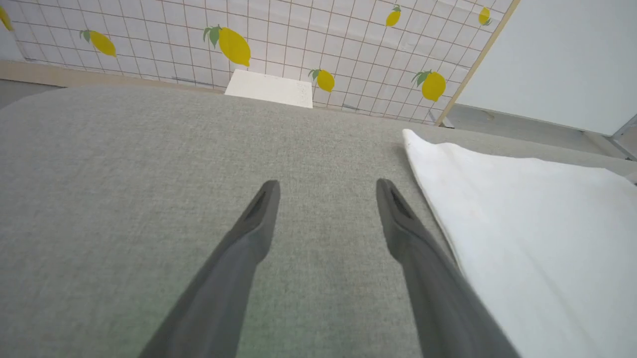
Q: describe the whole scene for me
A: Two dark gripper fingers are open over a mostly empty grey surface. A white cloth-like sheet lies on the right, and a small white flat item sits near the back edge. Behind is a white tile-patterned backdrop with yellow lemons on it.
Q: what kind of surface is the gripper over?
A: a flat, plain grey surface
Q: checking depth order, the spot at pixel (124, 135) or the tiled wall at (150, 30) nearer the camera?
A: The spot at pixel (124, 135) is nearer.
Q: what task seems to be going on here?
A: unclear, nothing is being gripped
Q: Checking: how far is the spot at pixel (87, 178) from my camera right now?
A: 14.8 cm or so.
Q: Report the point-to-point distance between the spot at pixel (318, 104) and the tiled wall at (150, 30).
A: My estimate is 48.6 cm.
